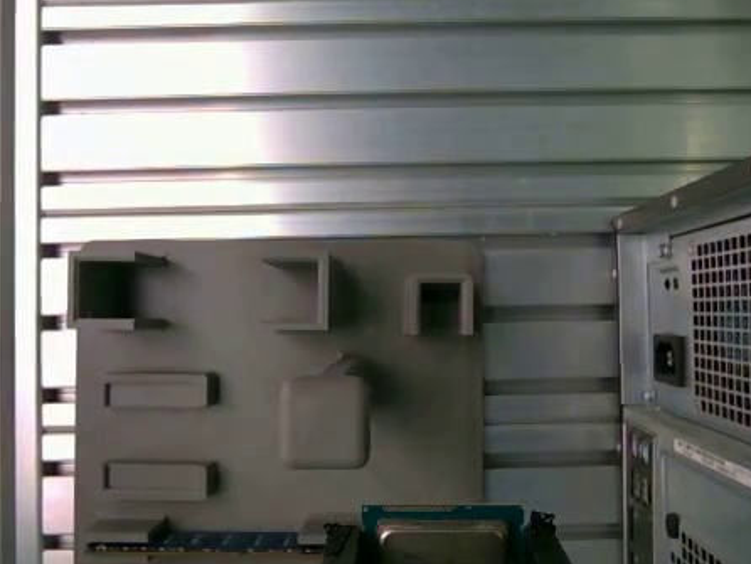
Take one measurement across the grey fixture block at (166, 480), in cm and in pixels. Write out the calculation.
Actual size ≈ 5.8 cm
Endpoints: (105, 480), (213, 480)
Apparent size = 213 - 105 = 108 px
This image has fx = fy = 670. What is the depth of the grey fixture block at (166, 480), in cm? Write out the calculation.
Depth = focal length * actual size / apparent size = 670 * 5.8 / 108 = 36.0 cm
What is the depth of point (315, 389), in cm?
22.0
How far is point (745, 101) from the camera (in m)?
0.366
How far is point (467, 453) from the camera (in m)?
0.358
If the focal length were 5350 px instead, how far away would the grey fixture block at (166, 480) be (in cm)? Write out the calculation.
Depth = focal length * actual size / apparent size = 5350 * 5.8 / 108 = 287.3 cm
